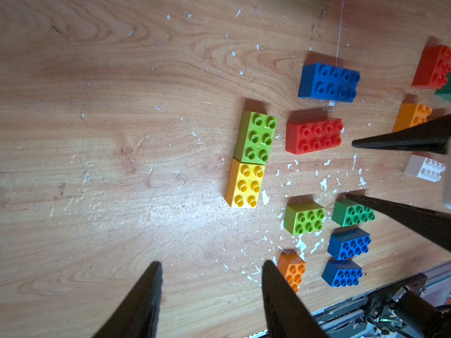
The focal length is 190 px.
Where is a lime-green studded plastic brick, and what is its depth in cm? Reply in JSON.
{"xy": [258, 124], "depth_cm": 19.0}
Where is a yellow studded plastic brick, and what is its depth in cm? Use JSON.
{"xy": [245, 173], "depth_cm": 20.0}
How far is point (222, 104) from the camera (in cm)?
19.4
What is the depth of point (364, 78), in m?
0.247
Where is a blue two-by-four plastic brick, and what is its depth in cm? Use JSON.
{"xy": [328, 82], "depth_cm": 20.6}
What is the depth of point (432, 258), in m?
0.465
